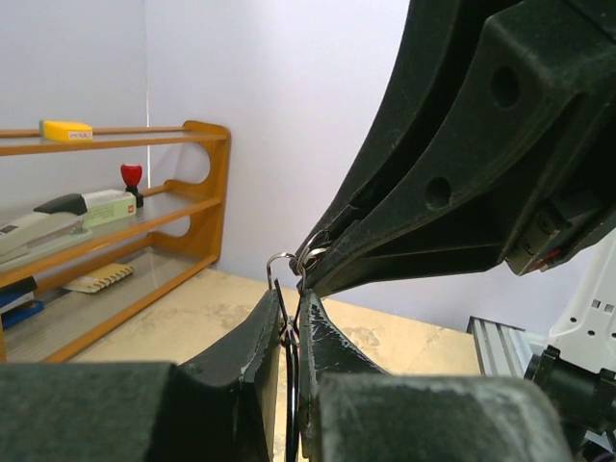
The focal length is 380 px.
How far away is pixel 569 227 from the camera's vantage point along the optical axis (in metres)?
0.102

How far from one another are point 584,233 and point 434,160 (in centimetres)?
5.4

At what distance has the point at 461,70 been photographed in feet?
0.290

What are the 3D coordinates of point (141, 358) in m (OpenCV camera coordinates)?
(-0.245, 0.177, 0.529)

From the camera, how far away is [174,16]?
735 millimetres

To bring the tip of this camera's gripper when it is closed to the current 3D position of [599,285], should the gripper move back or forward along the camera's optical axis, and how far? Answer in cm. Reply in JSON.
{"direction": "forward", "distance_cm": 21.2}

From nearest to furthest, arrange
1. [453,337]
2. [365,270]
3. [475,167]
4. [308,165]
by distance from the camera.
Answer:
[475,167] → [365,270] → [453,337] → [308,165]

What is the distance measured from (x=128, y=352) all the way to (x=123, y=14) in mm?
612

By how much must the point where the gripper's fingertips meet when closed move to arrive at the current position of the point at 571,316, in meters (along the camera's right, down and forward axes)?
(0.275, 0.060, 0.234)

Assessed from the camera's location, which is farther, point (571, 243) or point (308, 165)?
point (308, 165)

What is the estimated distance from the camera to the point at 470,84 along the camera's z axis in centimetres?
8.0

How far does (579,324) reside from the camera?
37.3 cm

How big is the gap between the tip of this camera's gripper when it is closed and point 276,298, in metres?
0.020

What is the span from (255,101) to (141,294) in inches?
16.80

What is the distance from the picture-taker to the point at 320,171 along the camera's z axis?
2.426ft

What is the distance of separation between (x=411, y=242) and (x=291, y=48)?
0.662m

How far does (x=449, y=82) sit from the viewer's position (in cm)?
9.1

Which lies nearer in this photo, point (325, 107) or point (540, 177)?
point (540, 177)

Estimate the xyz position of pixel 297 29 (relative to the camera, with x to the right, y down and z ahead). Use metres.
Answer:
(-0.027, -0.373, 0.676)

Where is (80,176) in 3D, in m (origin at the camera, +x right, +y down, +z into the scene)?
(-0.424, -0.105, 0.677)

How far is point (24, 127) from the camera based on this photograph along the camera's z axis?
563 mm

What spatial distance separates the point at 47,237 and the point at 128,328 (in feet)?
0.636

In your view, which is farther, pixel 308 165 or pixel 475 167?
pixel 308 165

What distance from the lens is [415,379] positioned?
0.110ft

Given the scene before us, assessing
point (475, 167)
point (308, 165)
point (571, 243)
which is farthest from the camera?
point (308, 165)

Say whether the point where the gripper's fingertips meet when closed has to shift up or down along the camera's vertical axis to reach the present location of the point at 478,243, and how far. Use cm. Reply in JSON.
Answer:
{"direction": "up", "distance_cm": 2.2}

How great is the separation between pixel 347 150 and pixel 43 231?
0.498m
